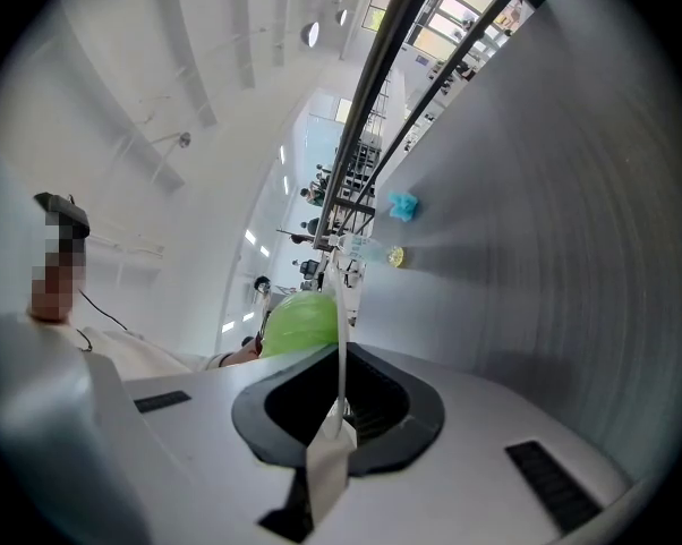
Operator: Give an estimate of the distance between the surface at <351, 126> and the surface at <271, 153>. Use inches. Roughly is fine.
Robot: 117 inches.
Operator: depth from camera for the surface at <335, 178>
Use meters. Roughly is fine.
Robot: 0.89 meters.
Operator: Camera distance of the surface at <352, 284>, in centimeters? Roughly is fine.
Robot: 331 centimeters.
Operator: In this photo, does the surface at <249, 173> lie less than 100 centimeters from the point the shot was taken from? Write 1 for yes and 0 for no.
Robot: 0
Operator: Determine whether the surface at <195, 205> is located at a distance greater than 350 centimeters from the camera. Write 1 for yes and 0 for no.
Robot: 0
